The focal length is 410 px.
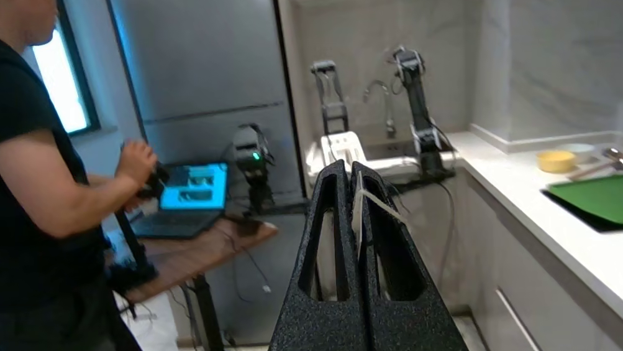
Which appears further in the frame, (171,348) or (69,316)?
(171,348)

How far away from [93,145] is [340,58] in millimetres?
1715

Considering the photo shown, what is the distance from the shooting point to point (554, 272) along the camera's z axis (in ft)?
3.232

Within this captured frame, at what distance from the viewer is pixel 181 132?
5.201ft

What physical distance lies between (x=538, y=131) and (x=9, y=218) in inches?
67.24

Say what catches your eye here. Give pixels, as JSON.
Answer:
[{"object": "thin pale tag", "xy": [358, 206]}]

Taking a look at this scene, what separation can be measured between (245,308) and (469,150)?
1.268 metres

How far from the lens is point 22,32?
850 millimetres

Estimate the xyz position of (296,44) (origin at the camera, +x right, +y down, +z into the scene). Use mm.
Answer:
(-64, -565, 1793)

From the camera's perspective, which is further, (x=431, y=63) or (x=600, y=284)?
(x=431, y=63)

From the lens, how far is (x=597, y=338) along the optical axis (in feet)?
2.680

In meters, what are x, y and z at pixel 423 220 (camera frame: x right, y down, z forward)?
(0.510, 0.206, 1.826)

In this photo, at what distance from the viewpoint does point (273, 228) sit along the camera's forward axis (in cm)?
135.2

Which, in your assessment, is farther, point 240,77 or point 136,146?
point 240,77

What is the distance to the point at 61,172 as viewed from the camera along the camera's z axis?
0.763 m

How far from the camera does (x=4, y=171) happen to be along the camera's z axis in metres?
0.717

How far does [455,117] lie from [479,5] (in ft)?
1.846

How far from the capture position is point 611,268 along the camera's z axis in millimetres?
791
